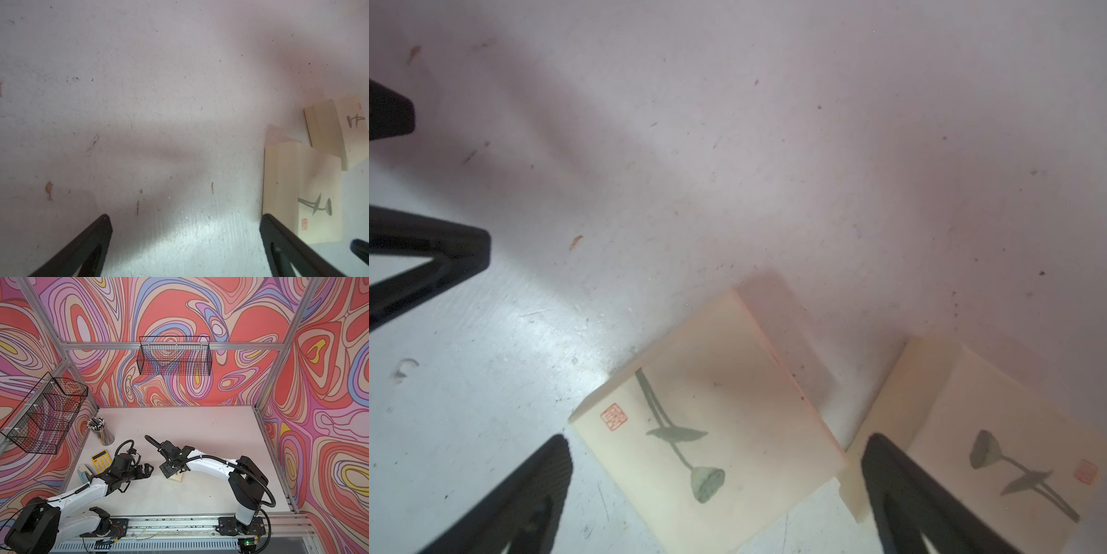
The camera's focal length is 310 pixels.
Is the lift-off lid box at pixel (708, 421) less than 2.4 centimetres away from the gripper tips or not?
No.
